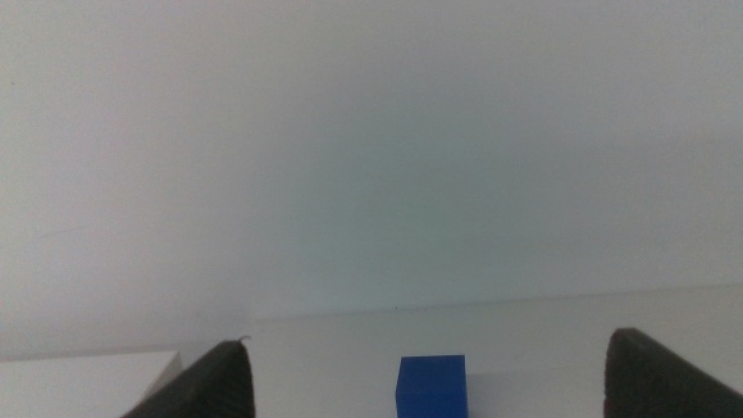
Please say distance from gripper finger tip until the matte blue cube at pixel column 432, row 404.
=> Approximately 12.1 inches.
